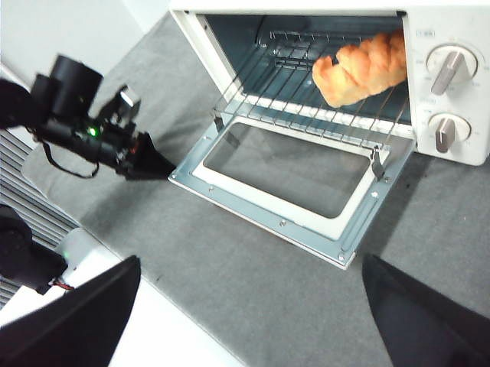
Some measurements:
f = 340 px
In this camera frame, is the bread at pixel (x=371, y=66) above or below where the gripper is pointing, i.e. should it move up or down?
Up.
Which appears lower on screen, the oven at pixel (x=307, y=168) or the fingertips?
The fingertips.
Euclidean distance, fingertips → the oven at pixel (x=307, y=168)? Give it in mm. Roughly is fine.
358 millimeters.
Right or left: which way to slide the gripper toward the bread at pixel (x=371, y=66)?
Right.
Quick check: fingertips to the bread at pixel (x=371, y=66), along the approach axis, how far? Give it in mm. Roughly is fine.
271 millimeters.
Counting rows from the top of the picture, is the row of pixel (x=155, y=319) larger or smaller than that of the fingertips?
Larger.
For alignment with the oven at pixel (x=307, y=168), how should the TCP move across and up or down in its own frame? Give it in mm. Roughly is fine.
Right 76 millimeters; down 80 millimeters.
